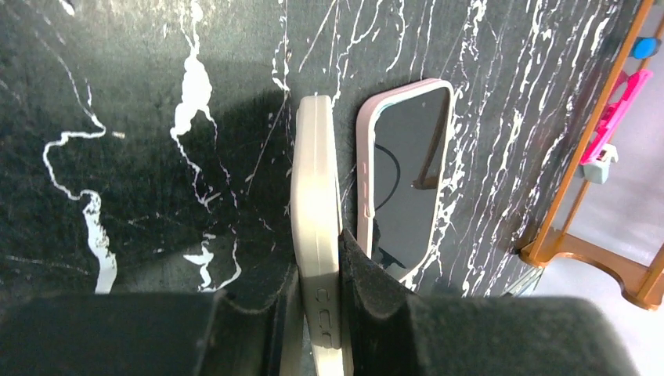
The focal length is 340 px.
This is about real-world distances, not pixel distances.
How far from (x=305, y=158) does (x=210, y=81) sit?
0.052 m

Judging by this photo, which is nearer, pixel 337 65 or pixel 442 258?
pixel 337 65

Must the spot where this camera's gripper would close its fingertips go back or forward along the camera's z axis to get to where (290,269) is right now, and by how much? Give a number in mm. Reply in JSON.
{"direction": "back", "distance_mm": 56}

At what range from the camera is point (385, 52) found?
17.5 cm

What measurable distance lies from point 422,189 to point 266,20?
15.1 cm

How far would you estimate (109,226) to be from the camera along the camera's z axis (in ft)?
0.388

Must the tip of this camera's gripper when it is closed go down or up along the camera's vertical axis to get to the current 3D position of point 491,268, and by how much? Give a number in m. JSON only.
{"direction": "down", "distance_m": 0.092}

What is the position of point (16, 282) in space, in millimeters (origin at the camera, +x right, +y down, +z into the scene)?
(-98, 29, 106)

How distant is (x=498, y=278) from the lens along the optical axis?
53.2 centimetres

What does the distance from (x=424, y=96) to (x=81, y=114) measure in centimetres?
16.1

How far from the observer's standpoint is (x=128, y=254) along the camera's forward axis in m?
0.126

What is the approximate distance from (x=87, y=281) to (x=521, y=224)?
0.527 metres

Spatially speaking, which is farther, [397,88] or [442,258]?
[442,258]

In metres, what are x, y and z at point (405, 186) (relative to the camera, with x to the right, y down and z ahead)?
(0.051, -0.003, 0.217)

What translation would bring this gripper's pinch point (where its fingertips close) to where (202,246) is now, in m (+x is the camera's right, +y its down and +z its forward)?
(-0.051, 0.006, -0.003)

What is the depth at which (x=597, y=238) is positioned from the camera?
2.145ft

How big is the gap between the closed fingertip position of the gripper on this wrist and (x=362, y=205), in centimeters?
5.7

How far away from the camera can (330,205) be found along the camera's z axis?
9.0 cm

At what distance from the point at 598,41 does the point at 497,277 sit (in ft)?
1.131

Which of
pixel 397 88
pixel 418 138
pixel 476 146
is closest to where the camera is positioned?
pixel 397 88

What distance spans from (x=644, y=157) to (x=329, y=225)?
0.722 metres

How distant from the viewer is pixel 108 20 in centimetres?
9.6

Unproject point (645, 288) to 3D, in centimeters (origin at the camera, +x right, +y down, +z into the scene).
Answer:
(44.8, 13.6, 46.9)

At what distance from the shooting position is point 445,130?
222 millimetres

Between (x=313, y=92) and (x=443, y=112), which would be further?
(x=443, y=112)

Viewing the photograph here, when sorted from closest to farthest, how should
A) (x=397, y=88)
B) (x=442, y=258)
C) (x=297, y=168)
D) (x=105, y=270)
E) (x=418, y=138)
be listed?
(x=297, y=168) → (x=105, y=270) → (x=397, y=88) → (x=418, y=138) → (x=442, y=258)

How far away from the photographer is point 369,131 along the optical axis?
17.3 centimetres
